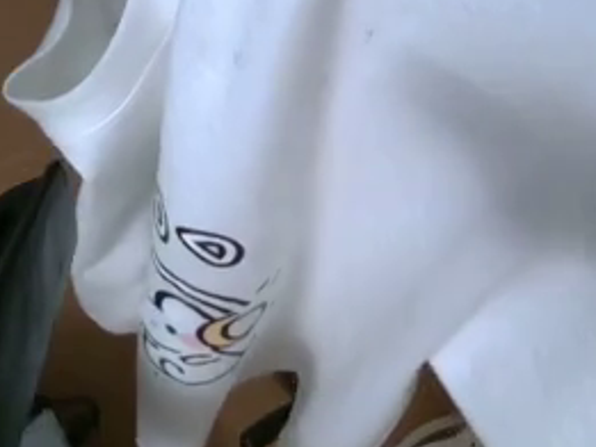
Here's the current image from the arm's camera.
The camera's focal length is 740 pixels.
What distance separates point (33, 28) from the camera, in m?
1.443
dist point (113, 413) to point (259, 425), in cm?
23.2
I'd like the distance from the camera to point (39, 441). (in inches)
36.9
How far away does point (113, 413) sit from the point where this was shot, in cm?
115.4
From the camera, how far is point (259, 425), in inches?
46.0
